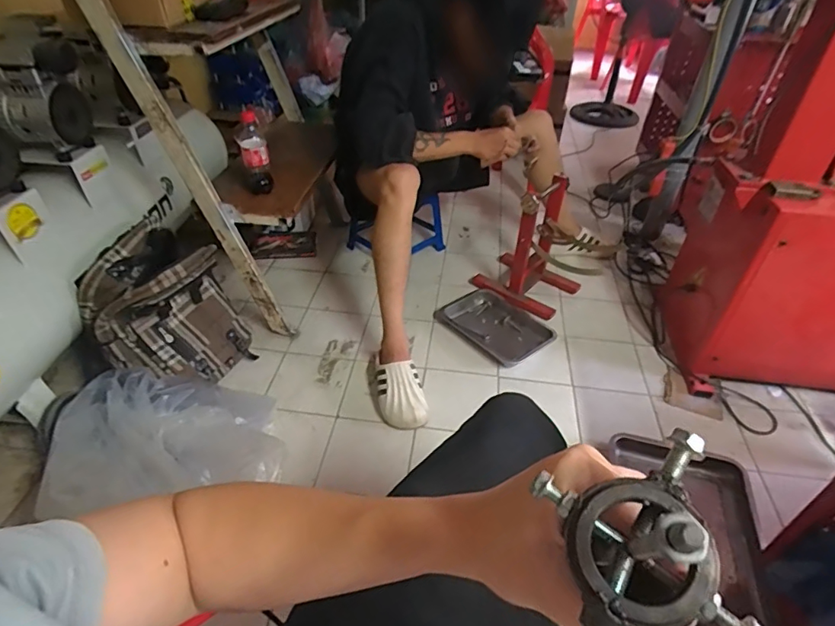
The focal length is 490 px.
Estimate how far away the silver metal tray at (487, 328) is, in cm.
148.9
